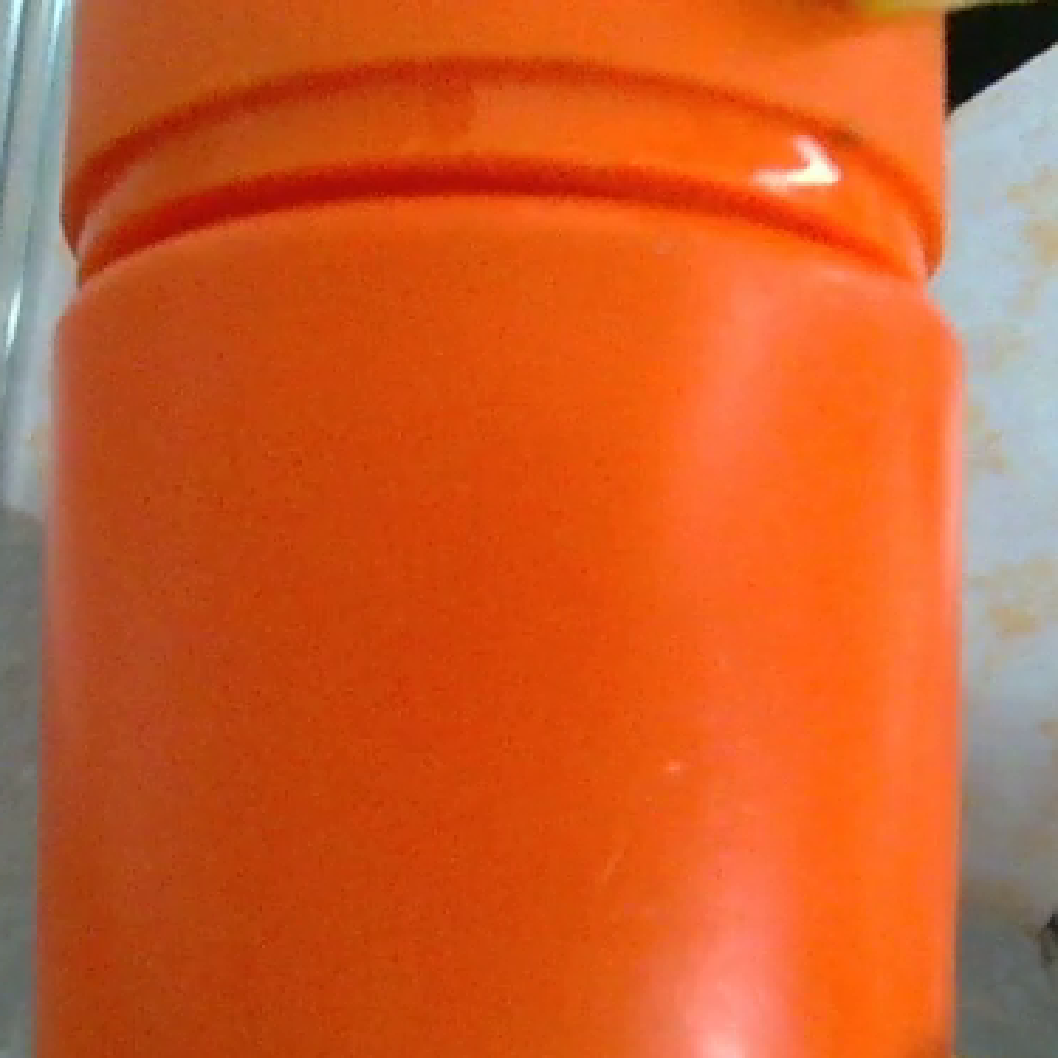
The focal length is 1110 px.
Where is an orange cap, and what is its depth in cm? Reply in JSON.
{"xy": [215, 111], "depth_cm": 5.4}
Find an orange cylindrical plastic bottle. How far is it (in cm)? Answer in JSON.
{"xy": [503, 732], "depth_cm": 5.0}
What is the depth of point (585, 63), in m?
0.051
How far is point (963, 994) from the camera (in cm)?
52.8
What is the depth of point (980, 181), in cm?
54.6
